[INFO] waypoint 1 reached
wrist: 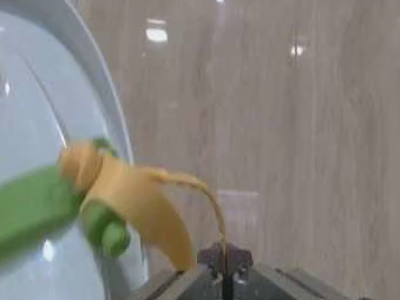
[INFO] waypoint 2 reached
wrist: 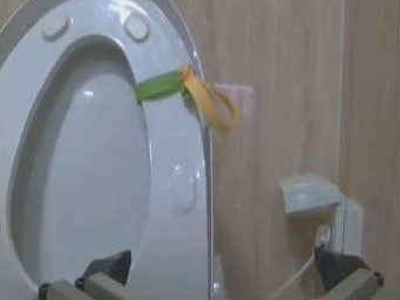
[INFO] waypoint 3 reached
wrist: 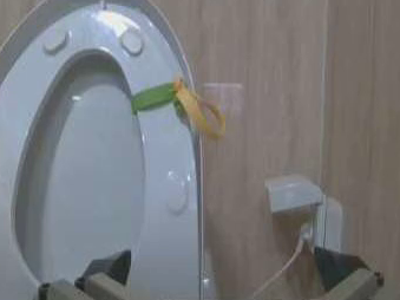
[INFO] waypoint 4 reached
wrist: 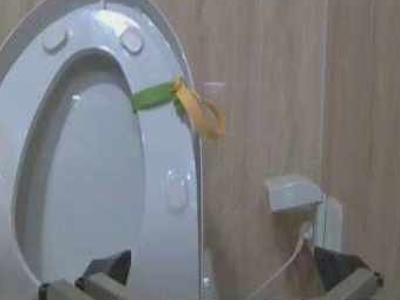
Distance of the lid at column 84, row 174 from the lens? Somewhere near 65.3 cm.
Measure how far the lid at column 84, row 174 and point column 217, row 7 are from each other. My estimate is 44.8 cm.
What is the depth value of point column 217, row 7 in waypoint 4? About 90.4 cm.
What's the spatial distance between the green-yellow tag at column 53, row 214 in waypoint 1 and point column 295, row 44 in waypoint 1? Best guess: 49.6 cm.
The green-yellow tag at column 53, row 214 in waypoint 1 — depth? Maybe 17.2 cm.
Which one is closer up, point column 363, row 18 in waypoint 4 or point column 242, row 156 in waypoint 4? It's point column 363, row 18 in waypoint 4.
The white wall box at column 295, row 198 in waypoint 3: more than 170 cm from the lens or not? no
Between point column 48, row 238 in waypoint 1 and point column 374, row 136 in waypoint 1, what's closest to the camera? Point column 48, row 238 in waypoint 1 is the nearer one.
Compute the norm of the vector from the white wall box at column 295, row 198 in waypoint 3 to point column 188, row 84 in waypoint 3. ~30.5 cm
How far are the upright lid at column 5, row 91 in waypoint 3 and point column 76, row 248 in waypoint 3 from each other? Just about 22.5 cm.
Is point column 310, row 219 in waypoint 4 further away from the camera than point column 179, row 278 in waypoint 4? yes
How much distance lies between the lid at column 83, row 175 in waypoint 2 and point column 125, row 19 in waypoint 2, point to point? Best guess: 19.7 cm.
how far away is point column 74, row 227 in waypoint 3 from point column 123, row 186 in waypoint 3 I'd say 9.6 cm.
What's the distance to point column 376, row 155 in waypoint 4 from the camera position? It's roughly 64.4 cm from the lens.
